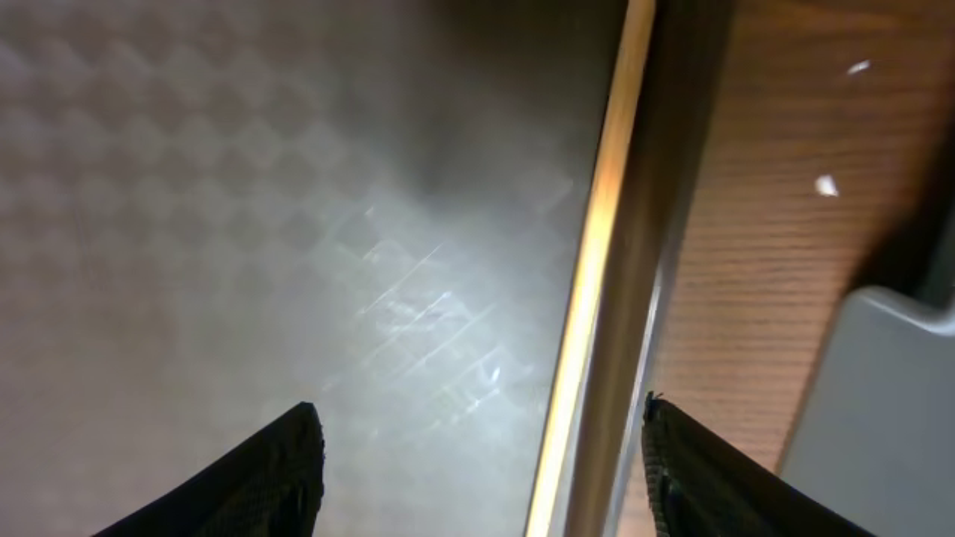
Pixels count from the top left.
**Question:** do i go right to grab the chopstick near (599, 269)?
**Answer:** Yes.

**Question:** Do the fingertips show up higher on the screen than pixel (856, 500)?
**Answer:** Yes.

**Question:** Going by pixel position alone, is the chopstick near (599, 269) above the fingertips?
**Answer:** Yes.

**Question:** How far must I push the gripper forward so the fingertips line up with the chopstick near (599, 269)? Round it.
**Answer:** 6 cm in the pointing direction.

